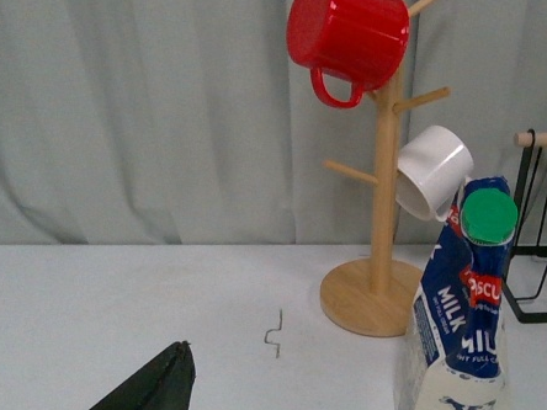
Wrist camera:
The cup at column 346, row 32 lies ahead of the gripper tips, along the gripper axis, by 29.1 cm.
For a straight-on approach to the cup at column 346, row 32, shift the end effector 0.4 cm to the left and 2.6 cm up.
